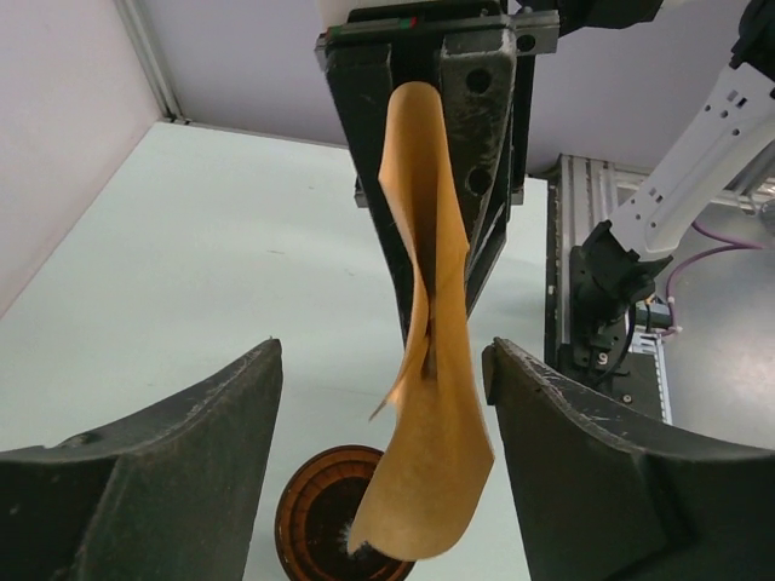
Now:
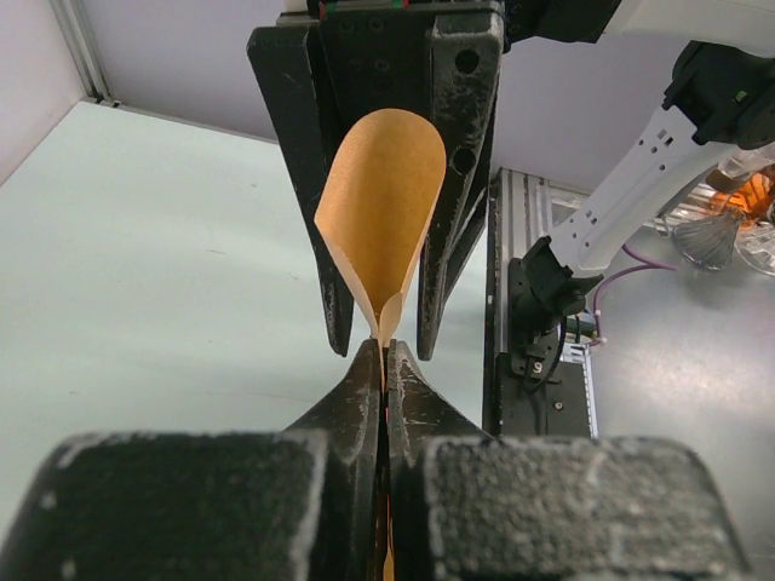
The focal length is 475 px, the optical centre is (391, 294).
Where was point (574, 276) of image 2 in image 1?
[641, 260]
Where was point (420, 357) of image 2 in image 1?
moved
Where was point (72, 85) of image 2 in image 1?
[148, 108]
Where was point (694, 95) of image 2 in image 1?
[767, 48]
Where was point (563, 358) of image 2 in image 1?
[632, 349]
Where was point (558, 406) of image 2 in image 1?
[627, 399]
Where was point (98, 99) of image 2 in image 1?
[172, 119]
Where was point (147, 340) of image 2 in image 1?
[215, 337]
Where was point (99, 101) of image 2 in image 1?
[173, 120]
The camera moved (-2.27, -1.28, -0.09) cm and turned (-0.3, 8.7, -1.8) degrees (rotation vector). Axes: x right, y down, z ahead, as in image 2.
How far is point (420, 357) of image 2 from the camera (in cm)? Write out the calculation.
Match in image 1: it moved, so can't triangulate
Depth ≈ 19.9 cm
